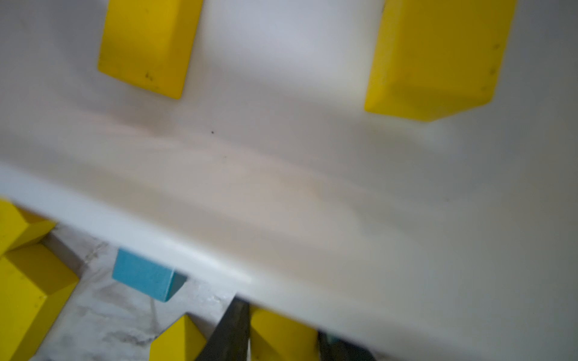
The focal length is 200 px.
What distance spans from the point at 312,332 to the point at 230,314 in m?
0.03

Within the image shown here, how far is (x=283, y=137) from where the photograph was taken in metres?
0.09

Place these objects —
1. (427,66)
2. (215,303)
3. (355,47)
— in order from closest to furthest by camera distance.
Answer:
(427,66) → (355,47) → (215,303)

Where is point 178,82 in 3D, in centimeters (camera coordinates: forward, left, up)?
(8.4, 4.4, 3.8)

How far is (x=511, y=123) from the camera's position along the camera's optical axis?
8.2 cm

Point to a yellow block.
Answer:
(281, 337)

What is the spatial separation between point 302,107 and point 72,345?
17.5cm

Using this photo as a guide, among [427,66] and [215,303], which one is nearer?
[427,66]

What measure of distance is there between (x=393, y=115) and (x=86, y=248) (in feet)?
0.54

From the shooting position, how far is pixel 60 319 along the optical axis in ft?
0.37

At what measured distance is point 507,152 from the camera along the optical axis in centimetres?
8.3

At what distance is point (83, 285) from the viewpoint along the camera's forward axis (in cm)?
11.1

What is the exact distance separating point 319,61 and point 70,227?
149 mm

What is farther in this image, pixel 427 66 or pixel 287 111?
pixel 287 111

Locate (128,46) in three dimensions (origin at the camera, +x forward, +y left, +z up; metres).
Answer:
(0.076, 0.059, 0.047)

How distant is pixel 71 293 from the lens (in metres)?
0.11

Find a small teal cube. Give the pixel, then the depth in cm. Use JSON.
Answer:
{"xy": [143, 278], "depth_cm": 8.9}

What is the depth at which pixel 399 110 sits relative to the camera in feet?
0.25

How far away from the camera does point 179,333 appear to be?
0.325 feet
